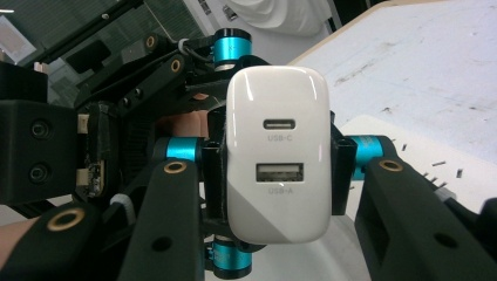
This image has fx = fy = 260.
[request] How much jaw opening does the charger require (inches)? Just the number.
[reply] 1.3
[request] Compute the norm of the vector from the charger at x=278, y=138 to the white power strip at x=456, y=171. Answer in inches. Just the number.
[reply] 5.9
[request] Could you check which is nearer to the camera, the charger or the white power strip?
[reply] charger
[request] What length does the charger have (inches)? Just the number.
[reply] 2.2
